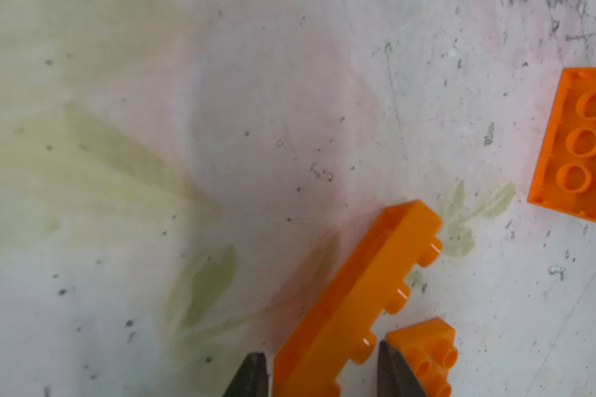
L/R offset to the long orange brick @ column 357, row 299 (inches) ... right 0.4
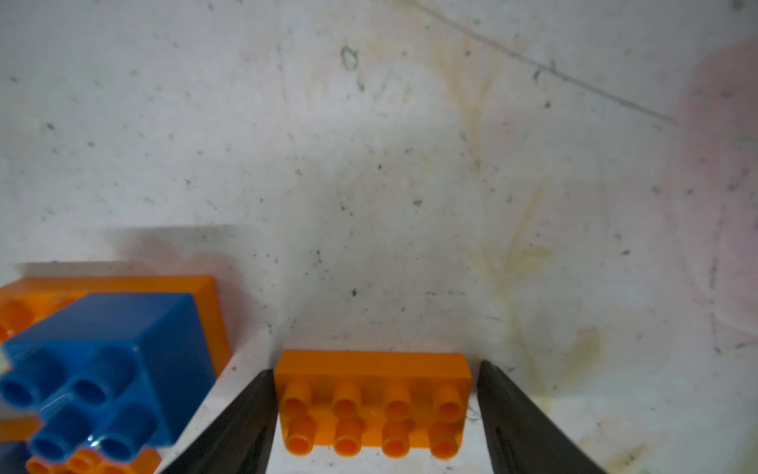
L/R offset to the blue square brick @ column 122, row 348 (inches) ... left 2.2
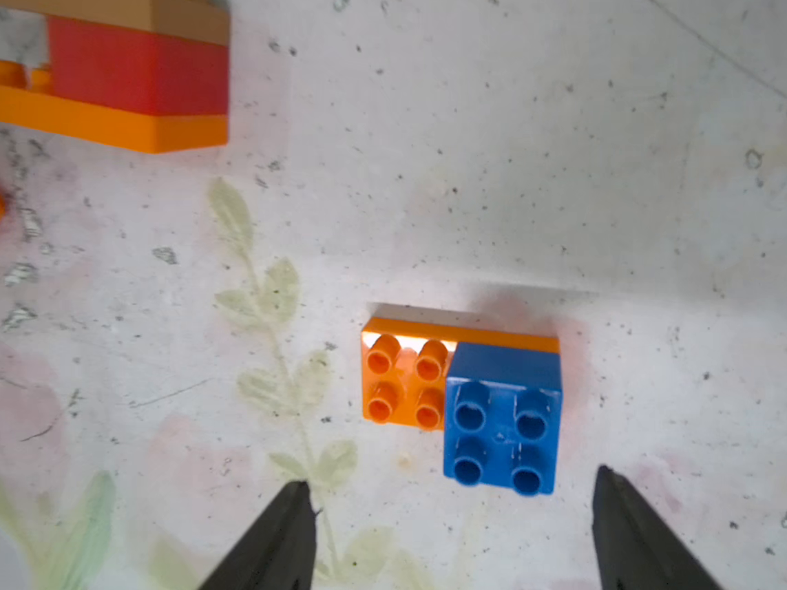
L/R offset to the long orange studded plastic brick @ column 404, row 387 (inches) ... left 0.6
